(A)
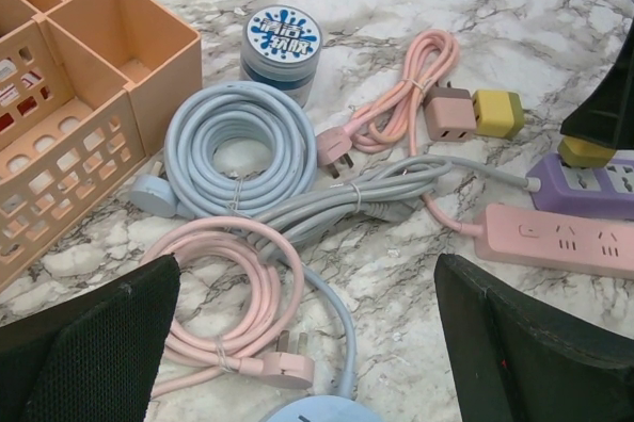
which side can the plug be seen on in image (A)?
Right.

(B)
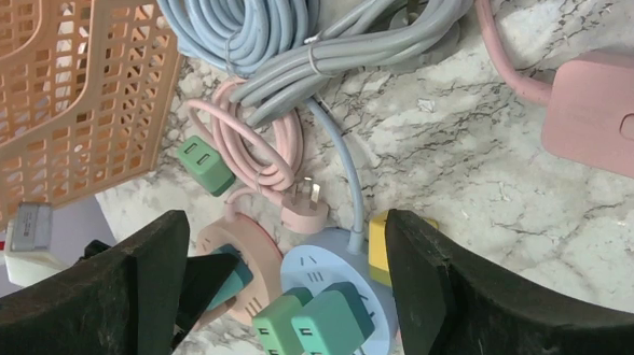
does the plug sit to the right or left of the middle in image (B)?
Left.

